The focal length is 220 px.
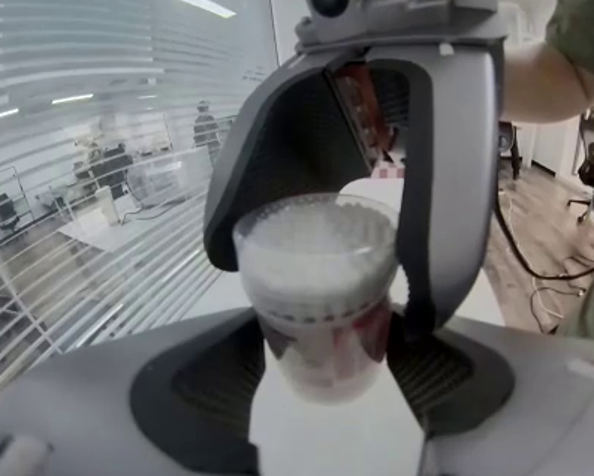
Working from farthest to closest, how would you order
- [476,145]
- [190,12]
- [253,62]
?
[253,62] → [190,12] → [476,145]

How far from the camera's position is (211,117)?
0.485 m

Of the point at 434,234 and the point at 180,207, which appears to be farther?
the point at 180,207

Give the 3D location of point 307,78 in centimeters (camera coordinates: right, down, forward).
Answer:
(0.4, -8.3, 10.0)

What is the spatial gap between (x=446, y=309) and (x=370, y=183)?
958 mm

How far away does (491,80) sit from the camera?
0.058m

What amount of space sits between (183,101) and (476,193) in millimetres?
532

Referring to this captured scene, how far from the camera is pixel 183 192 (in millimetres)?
450

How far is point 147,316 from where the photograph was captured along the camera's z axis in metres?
0.390

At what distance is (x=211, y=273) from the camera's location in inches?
20.90

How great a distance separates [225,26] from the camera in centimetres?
43.7

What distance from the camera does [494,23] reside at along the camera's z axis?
0.052 metres

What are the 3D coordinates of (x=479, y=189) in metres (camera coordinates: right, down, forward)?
(0.065, -0.015, 0.064)

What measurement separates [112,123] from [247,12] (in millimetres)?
568

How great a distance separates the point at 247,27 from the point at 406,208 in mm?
793

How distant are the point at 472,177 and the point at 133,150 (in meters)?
0.461

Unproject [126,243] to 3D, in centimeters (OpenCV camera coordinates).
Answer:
(-29.4, 1.8, 34.9)

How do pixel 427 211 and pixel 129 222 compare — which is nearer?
pixel 427 211

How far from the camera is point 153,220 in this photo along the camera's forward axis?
39.4 centimetres

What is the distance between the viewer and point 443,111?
0.065m

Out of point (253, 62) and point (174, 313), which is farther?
point (253, 62)

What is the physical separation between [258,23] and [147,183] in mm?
647

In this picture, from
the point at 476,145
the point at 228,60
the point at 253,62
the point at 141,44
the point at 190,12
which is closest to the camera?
the point at 476,145
